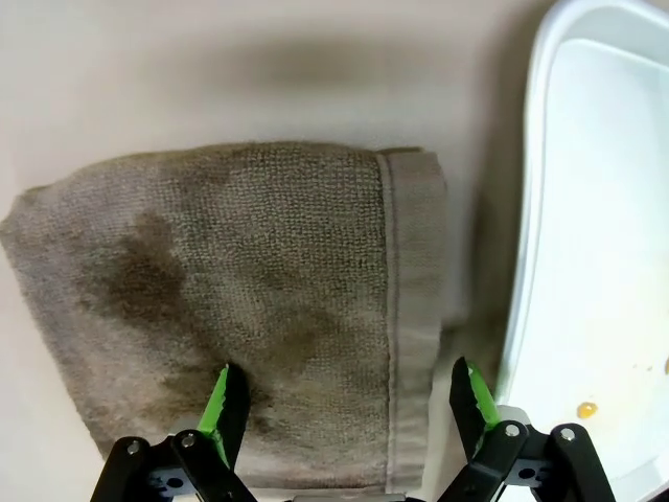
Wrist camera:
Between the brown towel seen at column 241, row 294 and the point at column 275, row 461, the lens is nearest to the brown towel seen at column 241, row 294.
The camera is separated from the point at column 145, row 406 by 14.5 cm.
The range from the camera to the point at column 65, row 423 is 16.1 cm.
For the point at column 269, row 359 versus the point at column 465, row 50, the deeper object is the point at column 269, row 359.
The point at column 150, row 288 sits 12.4 cm from the camera.
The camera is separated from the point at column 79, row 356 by 13.4 cm.
